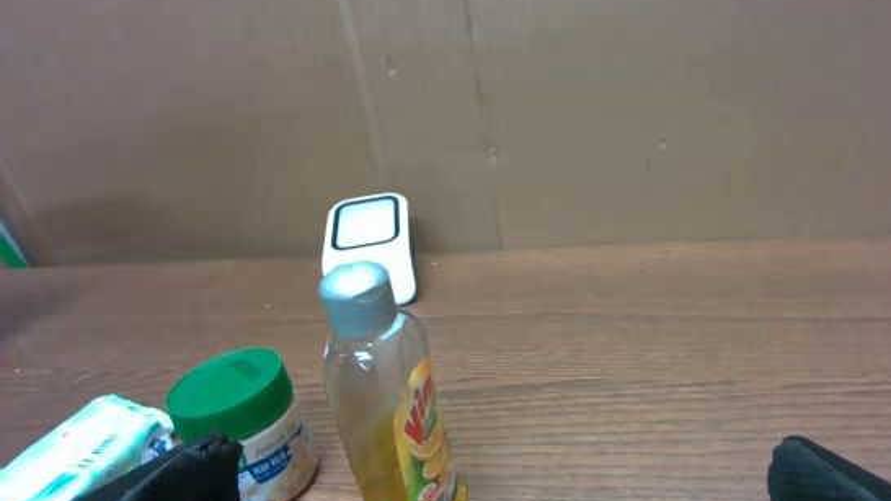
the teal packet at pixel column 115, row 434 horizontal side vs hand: left
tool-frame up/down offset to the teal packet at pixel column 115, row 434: 15.2 cm down
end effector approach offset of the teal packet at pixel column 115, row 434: 17.1 cm
